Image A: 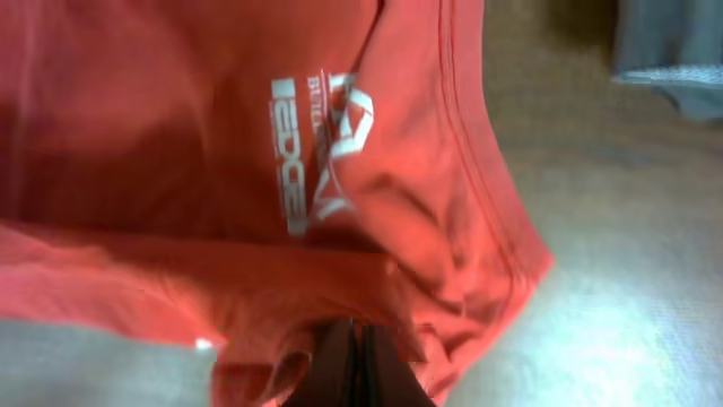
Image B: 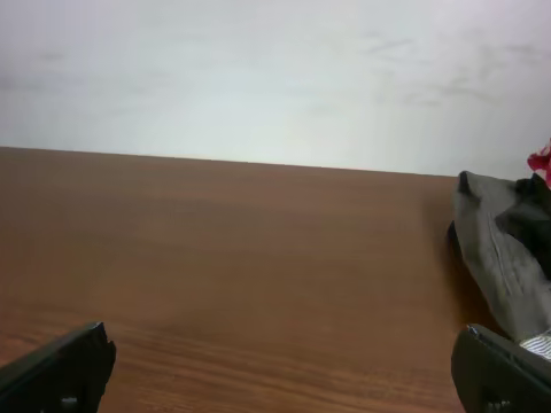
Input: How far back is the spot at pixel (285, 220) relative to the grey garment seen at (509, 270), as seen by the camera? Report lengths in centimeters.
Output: 18.0 centimeters
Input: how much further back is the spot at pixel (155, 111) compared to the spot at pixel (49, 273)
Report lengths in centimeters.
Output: 24.5 centimeters
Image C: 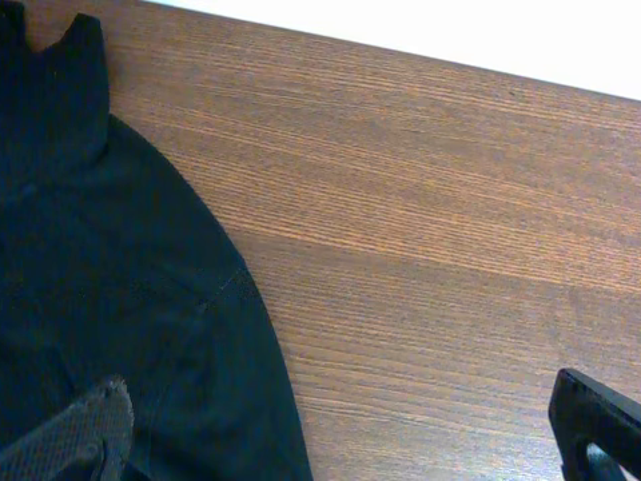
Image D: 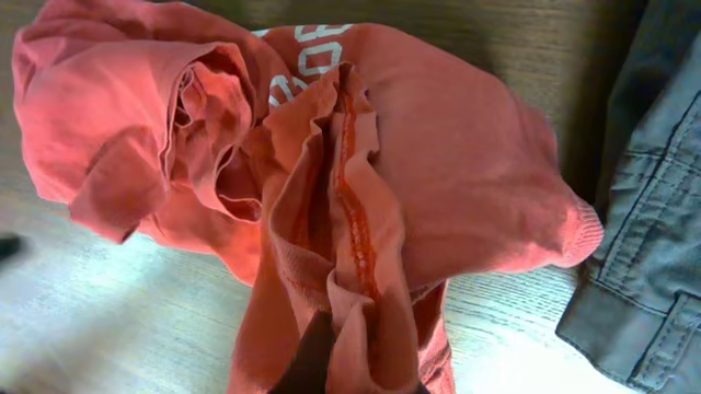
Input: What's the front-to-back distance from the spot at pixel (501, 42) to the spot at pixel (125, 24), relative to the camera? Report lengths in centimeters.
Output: 6.1 centimeters
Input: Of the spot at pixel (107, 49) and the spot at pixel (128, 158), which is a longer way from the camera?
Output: the spot at pixel (128, 158)
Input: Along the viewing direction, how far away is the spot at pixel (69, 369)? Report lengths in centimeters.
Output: 41.0 centimeters
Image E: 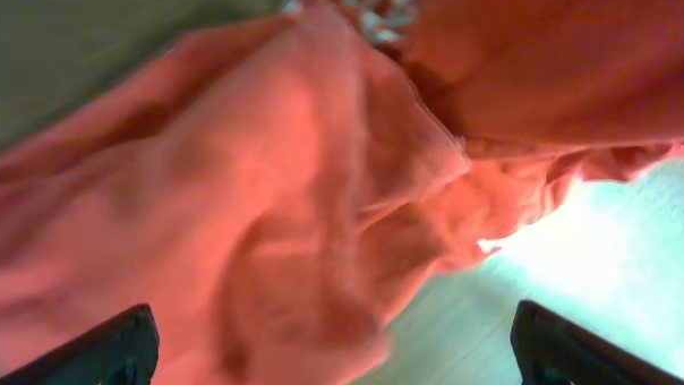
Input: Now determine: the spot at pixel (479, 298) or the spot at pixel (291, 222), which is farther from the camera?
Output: the spot at pixel (479, 298)
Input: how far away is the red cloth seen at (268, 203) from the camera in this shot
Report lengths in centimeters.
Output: 16.6 centimeters
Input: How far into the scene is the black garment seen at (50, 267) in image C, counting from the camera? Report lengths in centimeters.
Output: 26.5 centimeters
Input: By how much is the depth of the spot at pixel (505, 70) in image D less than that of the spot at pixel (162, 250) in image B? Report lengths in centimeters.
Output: 22.2 centimeters
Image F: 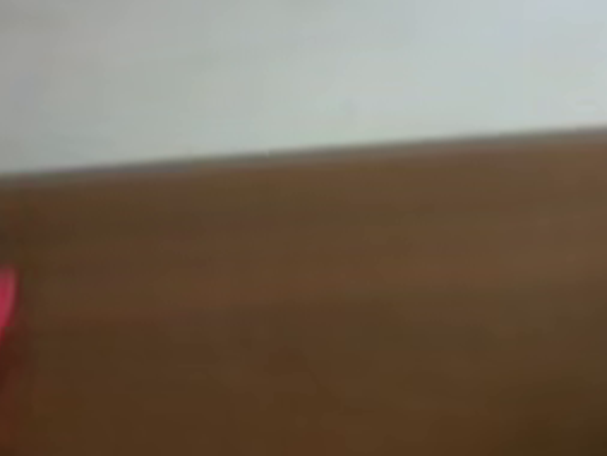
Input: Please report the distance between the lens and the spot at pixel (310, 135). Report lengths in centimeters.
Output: 58.2 centimeters
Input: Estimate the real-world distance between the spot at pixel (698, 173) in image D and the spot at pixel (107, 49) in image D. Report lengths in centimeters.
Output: 31.2 centimeters
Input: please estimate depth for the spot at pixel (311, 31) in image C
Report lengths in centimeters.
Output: 30.4 centimeters
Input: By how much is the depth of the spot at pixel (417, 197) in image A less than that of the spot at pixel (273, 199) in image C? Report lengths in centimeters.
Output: 7.8 centimeters
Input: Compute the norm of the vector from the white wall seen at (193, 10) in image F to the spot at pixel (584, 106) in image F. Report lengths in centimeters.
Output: 29.8 centimeters
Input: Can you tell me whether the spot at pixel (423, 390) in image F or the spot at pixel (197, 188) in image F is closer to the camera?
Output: the spot at pixel (423, 390) in image F
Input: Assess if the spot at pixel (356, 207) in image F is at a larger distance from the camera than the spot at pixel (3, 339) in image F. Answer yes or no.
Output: yes
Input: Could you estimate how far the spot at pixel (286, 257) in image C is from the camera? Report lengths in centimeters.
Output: 28.2 centimeters
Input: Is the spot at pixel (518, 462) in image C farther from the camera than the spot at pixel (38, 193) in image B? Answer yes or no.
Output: no
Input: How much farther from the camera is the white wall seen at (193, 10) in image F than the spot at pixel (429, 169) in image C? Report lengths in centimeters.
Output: 20.5 centimeters
